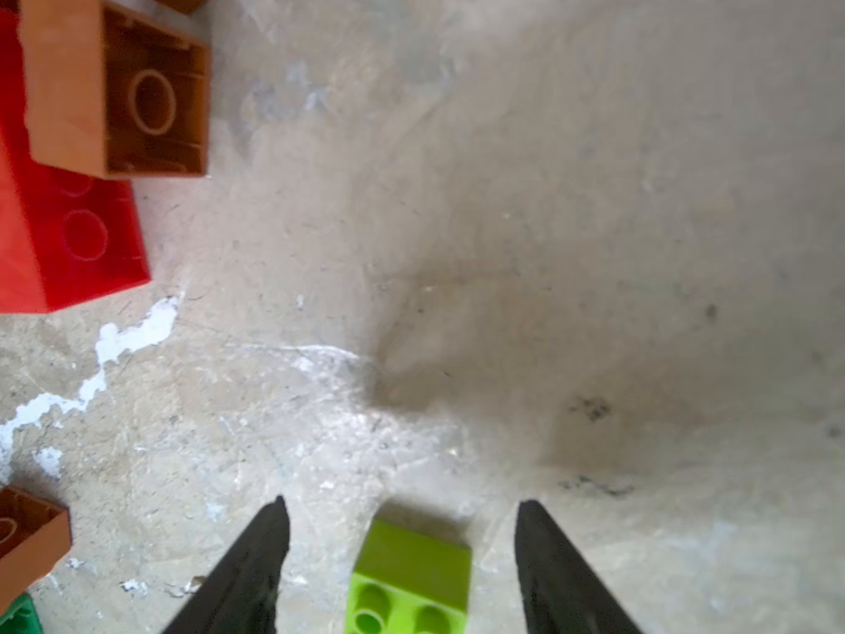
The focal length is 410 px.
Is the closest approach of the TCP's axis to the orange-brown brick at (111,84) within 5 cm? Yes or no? no
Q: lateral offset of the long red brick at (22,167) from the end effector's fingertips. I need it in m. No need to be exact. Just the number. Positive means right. -0.09
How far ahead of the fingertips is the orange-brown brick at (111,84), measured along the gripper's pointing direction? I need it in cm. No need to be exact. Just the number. 3
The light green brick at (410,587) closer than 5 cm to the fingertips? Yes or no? yes
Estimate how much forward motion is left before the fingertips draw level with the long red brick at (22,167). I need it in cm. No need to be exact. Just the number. 3
